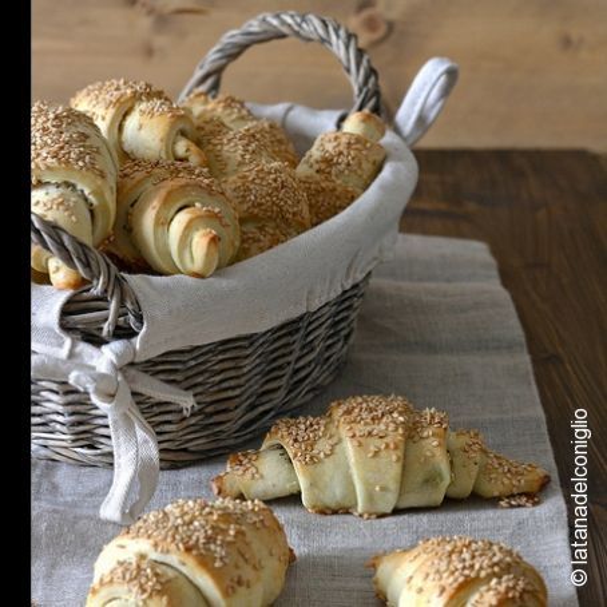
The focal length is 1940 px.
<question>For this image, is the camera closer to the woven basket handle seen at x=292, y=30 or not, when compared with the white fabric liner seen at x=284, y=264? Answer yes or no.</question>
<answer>no</answer>
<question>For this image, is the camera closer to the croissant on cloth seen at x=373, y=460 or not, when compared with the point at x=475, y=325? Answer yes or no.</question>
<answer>yes</answer>
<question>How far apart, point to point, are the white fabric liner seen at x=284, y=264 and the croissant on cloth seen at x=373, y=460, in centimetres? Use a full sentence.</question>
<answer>The vector from the white fabric liner seen at x=284, y=264 to the croissant on cloth seen at x=373, y=460 has a length of 8.9 centimetres.</answer>
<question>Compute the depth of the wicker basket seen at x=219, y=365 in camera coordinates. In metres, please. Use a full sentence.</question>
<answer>The wicker basket seen at x=219, y=365 is at a depth of 0.797 metres.</answer>
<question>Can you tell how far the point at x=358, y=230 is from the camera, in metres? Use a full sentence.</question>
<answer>The point at x=358, y=230 has a depth from the camera of 0.832 metres.</answer>
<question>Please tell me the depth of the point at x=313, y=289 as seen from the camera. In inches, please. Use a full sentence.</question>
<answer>In this image, the depth of the point at x=313, y=289 is roughly 31.9 inches.</answer>
